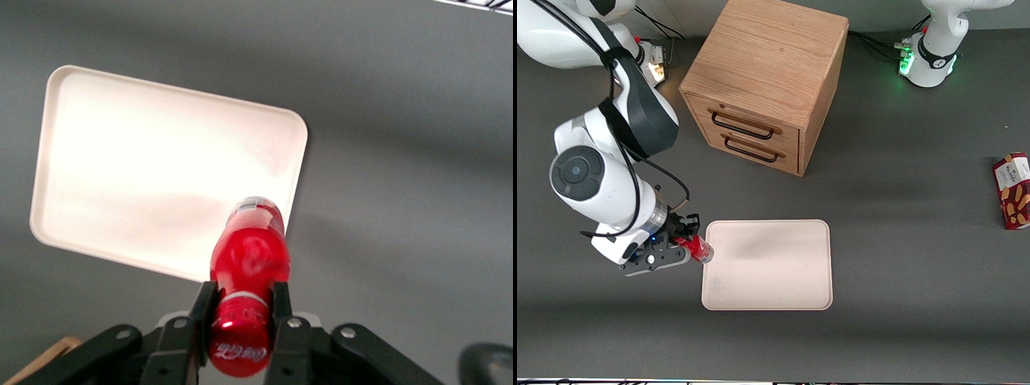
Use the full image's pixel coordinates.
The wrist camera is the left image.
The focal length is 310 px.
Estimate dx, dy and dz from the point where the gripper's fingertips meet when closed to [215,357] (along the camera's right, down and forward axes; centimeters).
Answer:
(-0.7, 1.0, -3.7)

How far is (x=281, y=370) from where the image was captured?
0.254ft

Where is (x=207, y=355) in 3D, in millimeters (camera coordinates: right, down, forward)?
(-22, 69, 129)

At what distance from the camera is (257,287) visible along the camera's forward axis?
0.14 m

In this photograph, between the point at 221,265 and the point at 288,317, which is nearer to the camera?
the point at 288,317

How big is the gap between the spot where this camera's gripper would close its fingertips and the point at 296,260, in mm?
305

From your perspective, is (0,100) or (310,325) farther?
(0,100)

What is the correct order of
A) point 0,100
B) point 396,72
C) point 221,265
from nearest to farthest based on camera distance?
1. point 221,265
2. point 396,72
3. point 0,100

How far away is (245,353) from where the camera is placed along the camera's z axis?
118mm

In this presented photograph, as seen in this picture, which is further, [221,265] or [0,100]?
[0,100]

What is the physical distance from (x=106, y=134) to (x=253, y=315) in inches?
16.42

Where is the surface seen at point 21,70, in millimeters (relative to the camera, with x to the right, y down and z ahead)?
(-348, -178, 446)

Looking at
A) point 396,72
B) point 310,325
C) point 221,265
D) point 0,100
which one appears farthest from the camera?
point 0,100

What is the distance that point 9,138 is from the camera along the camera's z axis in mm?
457

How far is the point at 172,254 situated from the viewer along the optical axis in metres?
0.46

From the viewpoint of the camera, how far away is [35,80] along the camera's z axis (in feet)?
1.46

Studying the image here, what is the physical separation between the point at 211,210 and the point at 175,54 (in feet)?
0.74

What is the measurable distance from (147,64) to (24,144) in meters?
0.22

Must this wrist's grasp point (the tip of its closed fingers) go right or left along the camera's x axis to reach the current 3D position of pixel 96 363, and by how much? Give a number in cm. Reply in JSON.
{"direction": "left", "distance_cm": 3.9}

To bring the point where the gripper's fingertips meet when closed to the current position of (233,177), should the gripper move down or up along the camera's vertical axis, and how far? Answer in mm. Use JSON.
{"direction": "up", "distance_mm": 75}

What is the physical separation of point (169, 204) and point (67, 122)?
192mm

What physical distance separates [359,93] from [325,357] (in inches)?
15.42

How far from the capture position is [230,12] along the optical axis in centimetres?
41.9

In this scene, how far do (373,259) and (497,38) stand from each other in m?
0.34

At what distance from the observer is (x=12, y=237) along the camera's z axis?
0.47 meters

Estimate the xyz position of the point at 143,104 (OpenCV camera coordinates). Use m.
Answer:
(-0.166, -0.126, 0.439)

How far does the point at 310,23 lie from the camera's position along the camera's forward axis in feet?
1.36
